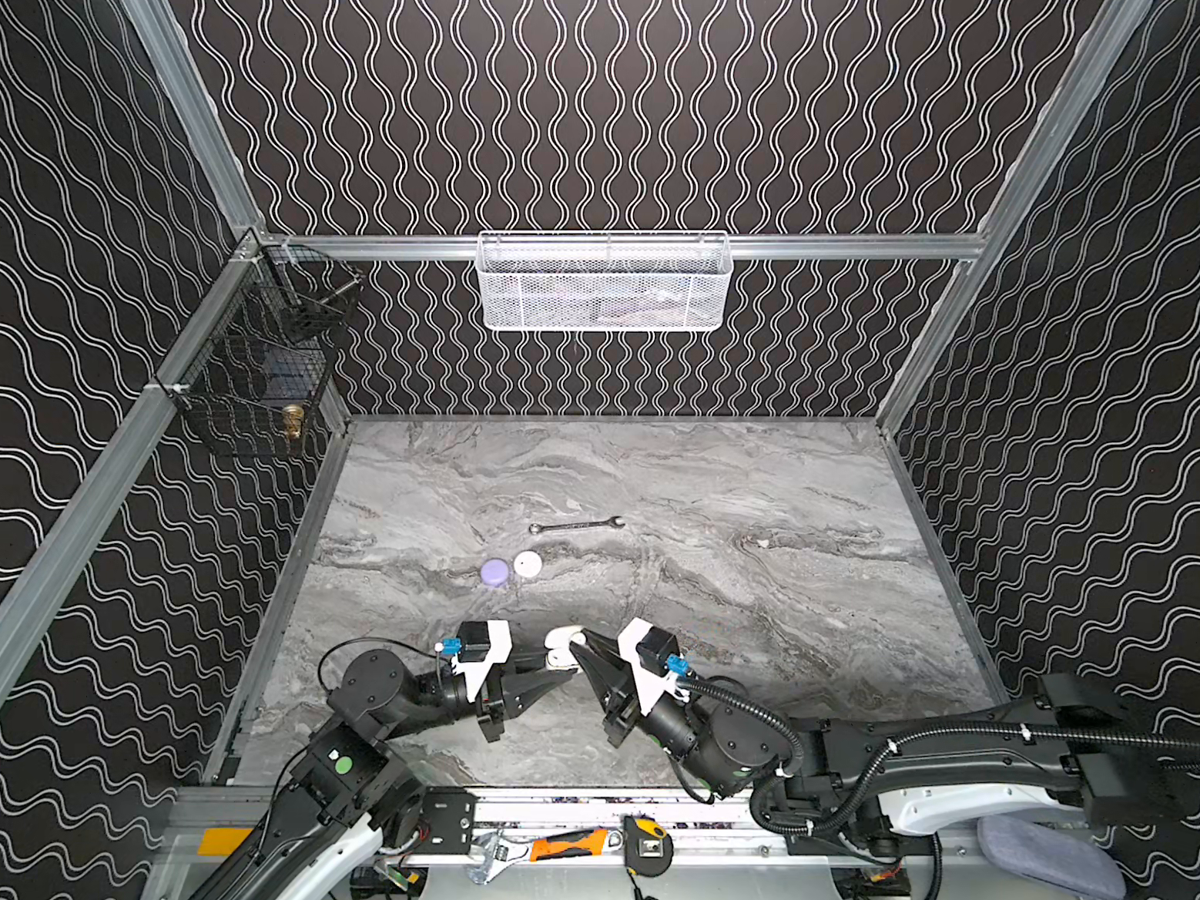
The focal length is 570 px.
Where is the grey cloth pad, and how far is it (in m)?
(1034, 851), 0.721 m
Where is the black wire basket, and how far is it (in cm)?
(256, 381), 94.9 cm
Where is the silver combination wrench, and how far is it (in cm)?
(615, 522), 106.3 cm
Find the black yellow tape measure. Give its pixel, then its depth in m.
(644, 840), 0.721 m
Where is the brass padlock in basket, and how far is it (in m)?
(293, 414), 0.833 m
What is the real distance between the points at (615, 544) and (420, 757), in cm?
45.8
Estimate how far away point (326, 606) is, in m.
0.964
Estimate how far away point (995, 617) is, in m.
0.937
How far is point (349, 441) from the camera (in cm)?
119.7
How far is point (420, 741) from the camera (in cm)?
82.8
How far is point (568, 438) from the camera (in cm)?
119.9
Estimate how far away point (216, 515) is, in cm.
85.6
